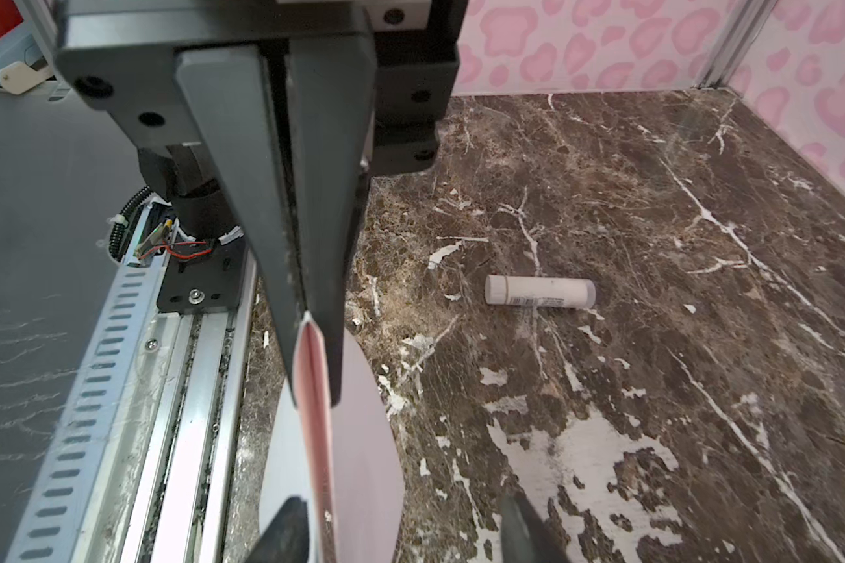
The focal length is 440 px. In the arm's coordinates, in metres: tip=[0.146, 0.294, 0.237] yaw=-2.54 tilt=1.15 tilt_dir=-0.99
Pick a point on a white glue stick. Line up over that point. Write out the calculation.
White glue stick: at (520, 291)
Spot straight below the gripper: (397, 487)
Error right in the picture ≈ 0.119 m
Error up in the picture ≈ 0.193 m
Picture right, in the arm's axes = (cos(yaw), sin(yaw)) = (cos(-2.54), sin(-2.54)) = (-0.824, -0.566)
Picture up, in the arm's axes = (-sin(yaw), cos(yaw)) = (0.566, -0.824)
Move = error right · picture right + error up · picture up = 0.119 · (-0.824, -0.566) + 0.193 · (0.566, -0.824) = (0.011, -0.226) m
Goal = tip + move = (0.146, 0.294) + (0.011, -0.226) = (0.157, 0.068) m
Distance to move = √(0.011² + (-0.226)²) = 0.226 m
Lined up already (within 0.02 m)? 0.226 ≥ 0.02, so no
